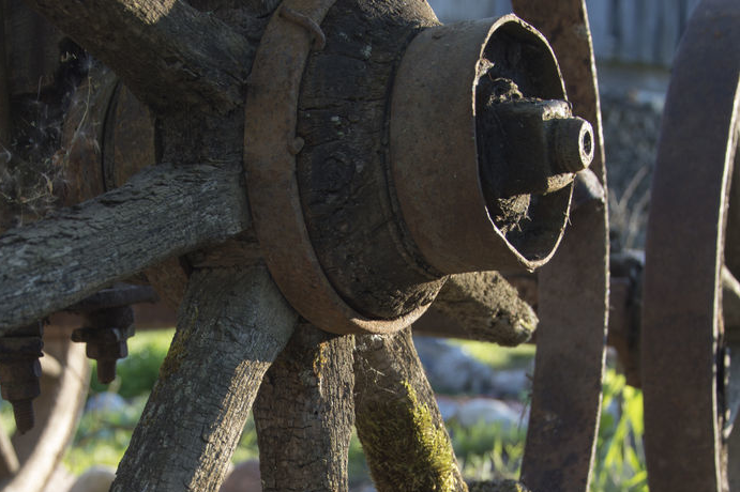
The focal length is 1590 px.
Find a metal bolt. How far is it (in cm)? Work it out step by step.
Position in the image: (531, 147)
Edges: (481, 155), (594, 137)
Size in pixels = sqrt((594 - 481)**2 + (155 - 137)**2) = 114 px
Actual size ~ 7.6 cm
Distance from the camera = focal length * actual size / size in pixels = 1590 * 7.6 / 114 = 106.0 cm
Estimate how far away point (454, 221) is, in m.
1.031
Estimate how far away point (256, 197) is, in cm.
102.2
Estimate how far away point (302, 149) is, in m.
1.017
